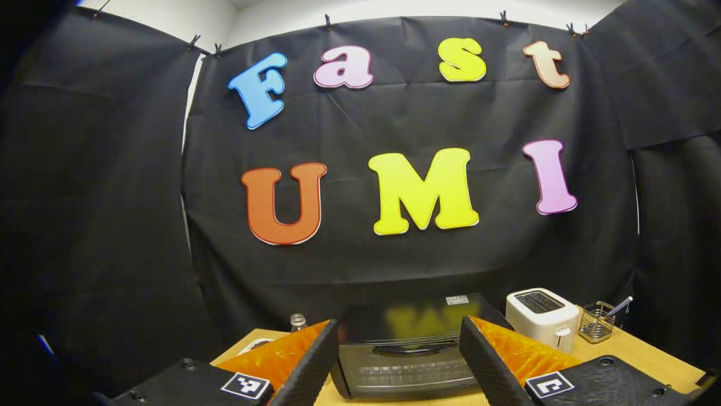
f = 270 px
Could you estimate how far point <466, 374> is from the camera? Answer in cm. About 37.9 centimetres from the camera.
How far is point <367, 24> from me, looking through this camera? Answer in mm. The depth is 895 millimetres.
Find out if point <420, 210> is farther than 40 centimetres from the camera Yes
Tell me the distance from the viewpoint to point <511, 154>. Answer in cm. Roughly 78.7 centimetres from the viewpoint.
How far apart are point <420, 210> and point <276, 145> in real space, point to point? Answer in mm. Estimated: 554 millimetres.
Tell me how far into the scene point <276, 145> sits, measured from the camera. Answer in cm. About 89.5 centimetres.
